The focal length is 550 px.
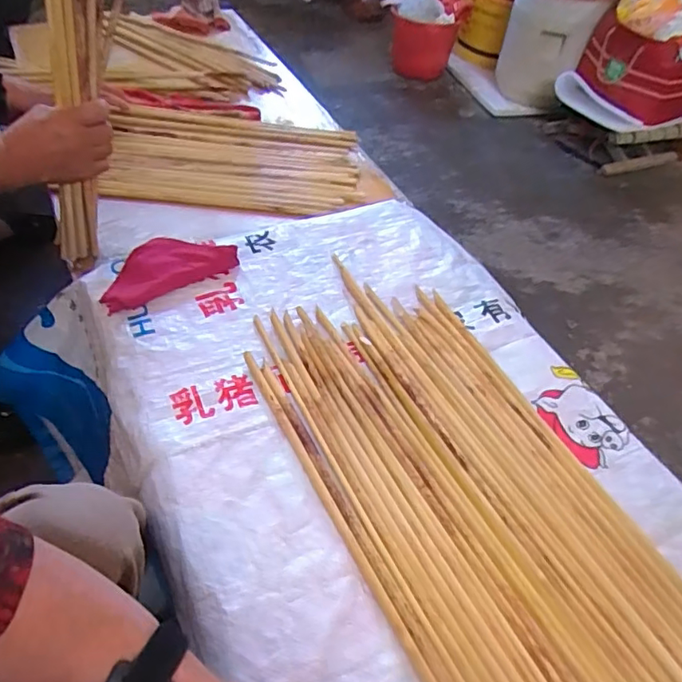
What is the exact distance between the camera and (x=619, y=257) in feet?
4.074

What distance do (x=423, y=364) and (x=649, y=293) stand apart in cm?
80.0

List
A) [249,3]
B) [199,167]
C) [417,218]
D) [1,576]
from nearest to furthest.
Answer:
[1,576] → [417,218] → [199,167] → [249,3]

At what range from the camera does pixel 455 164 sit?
1.431 metres

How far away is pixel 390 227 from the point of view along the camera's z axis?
0.776 metres

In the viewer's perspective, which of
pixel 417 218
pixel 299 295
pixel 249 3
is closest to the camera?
pixel 299 295

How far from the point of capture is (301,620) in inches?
16.75

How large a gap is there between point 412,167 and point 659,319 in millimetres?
688

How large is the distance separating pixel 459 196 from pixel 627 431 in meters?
0.886

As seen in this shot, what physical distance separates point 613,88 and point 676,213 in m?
0.342

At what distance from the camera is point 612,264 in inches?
48.13

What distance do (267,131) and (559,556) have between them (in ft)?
2.786

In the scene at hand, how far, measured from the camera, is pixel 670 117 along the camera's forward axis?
1406mm

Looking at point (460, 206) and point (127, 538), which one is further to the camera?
point (460, 206)

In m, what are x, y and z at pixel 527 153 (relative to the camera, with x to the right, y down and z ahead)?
(0.491, -0.494, 1.473)

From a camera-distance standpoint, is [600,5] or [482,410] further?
[600,5]

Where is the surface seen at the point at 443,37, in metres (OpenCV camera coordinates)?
(0.289, -0.857, 1.576)

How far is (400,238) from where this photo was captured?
29.94 inches

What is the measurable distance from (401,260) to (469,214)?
64.7cm

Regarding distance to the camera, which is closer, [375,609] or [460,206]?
[375,609]

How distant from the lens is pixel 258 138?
3.267 feet

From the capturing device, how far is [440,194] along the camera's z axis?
1.356 meters

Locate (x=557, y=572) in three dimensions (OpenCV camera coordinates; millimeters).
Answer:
(185, 199, 469)
